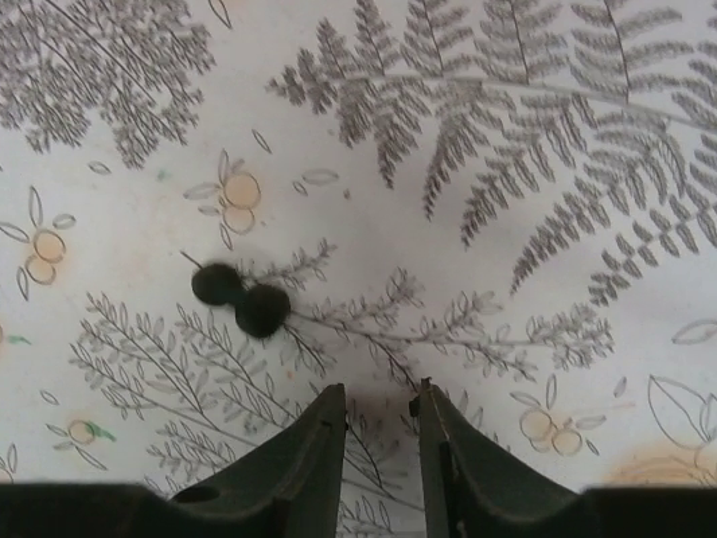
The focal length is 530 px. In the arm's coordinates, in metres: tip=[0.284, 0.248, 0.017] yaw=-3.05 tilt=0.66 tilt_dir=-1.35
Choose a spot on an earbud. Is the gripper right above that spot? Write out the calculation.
Earbud: at (261, 308)
Going straight down, the gripper lands at: (383, 391)
Gap right in the picture ≈ -0.034 m
Gap up in the picture ≈ 0.024 m
Picture right, in the arm's axes = (cos(yaw), sin(yaw)) = (cos(-3.05), sin(-3.05)) = (-0.996, -0.091)
Picture up, in the arm's axes = (-sin(yaw), cos(yaw)) = (0.091, -0.996)
Move = gap right × picture right + gap up × picture up = -0.034 × (-0.996, -0.091) + 0.024 × (0.091, -0.996) = (0.036, -0.021) m
New position = tip + move = (0.284, 0.248) + (0.036, -0.021) = (0.320, 0.227) m
Length of the move = √(0.036² + (-0.021)²) = 0.042 m
Lined up (within 0.02 m)? 0.042 ≥ 0.02, so no
